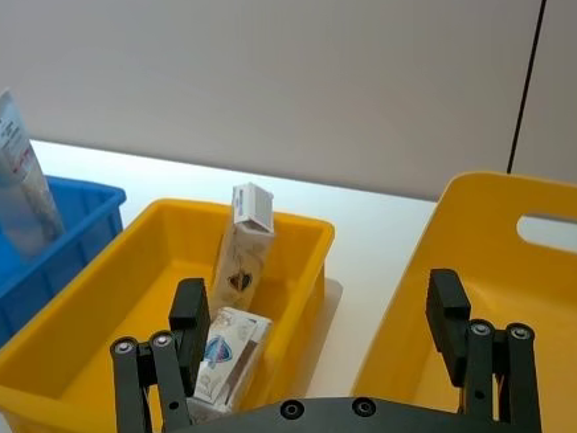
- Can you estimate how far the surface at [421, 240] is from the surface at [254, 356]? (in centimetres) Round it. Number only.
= 14
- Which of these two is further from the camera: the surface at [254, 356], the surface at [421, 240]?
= surface at [421, 240]
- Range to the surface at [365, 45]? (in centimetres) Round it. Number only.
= 57
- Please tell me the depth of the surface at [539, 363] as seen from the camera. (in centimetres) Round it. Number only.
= 42
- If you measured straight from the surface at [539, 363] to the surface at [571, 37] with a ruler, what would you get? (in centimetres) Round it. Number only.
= 31
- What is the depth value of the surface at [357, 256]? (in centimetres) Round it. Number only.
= 55
